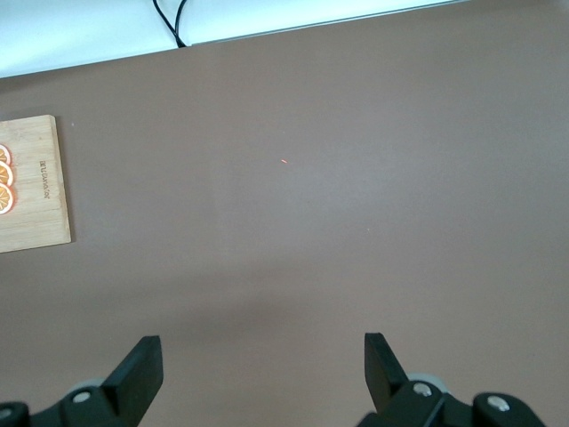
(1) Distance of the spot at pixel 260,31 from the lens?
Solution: About 625 millimetres
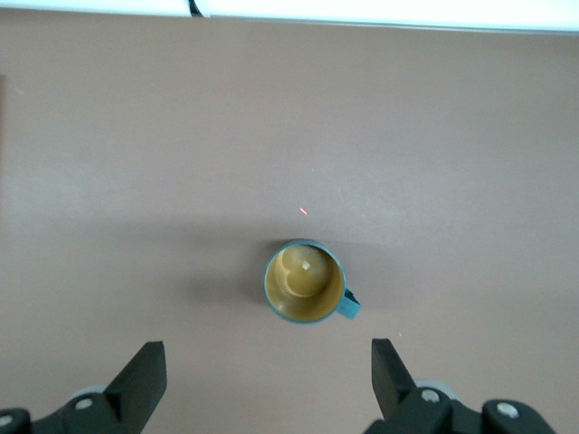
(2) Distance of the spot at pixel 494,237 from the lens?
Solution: About 426 millimetres
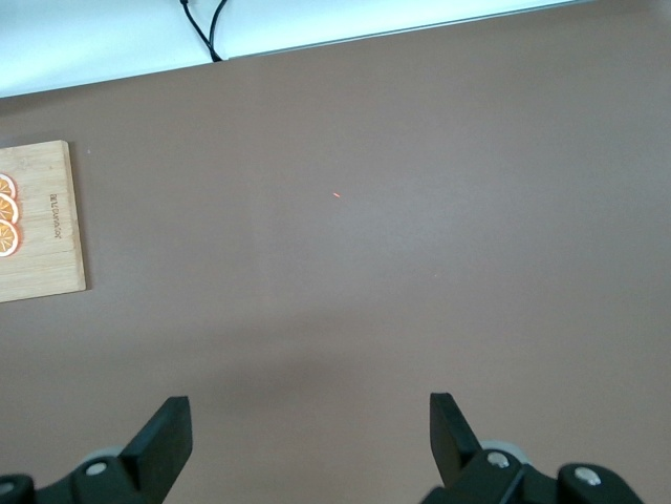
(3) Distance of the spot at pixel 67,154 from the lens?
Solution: About 633 millimetres
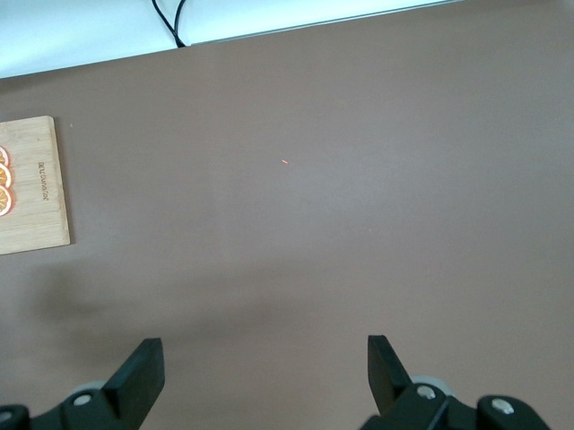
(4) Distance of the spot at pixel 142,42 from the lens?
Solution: About 630 millimetres
